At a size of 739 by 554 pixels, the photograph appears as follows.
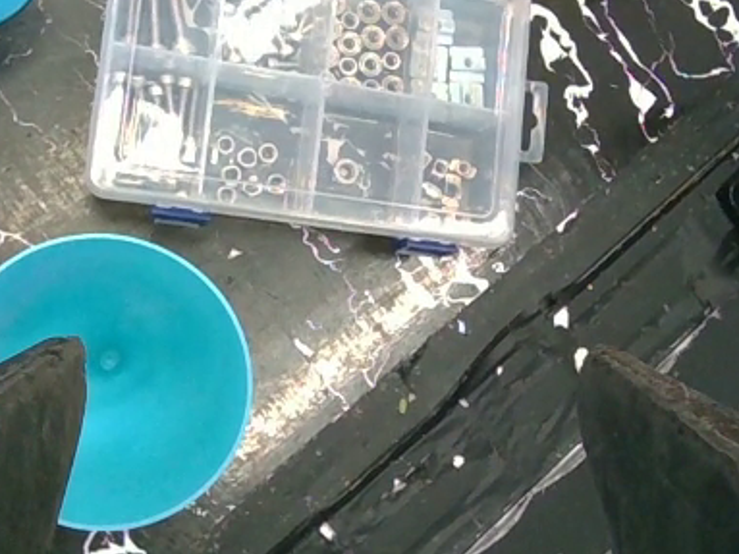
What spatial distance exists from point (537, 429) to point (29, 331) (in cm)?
28.3

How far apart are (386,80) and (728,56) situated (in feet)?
0.78

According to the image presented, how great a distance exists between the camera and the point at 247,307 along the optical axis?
41.2cm

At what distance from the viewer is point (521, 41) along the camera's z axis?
0.41m

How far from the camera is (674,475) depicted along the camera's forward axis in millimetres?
110

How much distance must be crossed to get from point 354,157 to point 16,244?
0.16 metres

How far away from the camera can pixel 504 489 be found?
1.468 ft

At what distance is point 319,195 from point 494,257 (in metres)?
0.12

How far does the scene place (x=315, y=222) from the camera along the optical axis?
0.38 meters

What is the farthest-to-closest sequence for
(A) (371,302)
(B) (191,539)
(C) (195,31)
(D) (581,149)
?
(D) (581,149)
(A) (371,302)
(B) (191,539)
(C) (195,31)

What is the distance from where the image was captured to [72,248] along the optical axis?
23.5 cm

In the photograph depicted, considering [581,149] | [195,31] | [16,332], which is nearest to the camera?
[16,332]

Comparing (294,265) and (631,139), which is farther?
(631,139)

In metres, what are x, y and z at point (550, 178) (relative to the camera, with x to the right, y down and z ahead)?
(0.100, -0.055, 0.465)

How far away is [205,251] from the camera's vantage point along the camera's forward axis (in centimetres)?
40.8

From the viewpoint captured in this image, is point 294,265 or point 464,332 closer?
point 294,265

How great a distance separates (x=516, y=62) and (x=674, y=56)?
13.7 centimetres

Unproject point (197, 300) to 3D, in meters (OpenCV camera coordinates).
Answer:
(-0.053, 0.007, 0.257)

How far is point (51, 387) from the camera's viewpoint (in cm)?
13.2

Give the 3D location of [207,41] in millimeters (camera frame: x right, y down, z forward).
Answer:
(-73, -106, 371)

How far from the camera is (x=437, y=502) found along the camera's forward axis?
43.8 cm

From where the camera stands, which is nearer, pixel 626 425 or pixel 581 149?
pixel 626 425

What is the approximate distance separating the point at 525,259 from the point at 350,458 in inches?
5.67
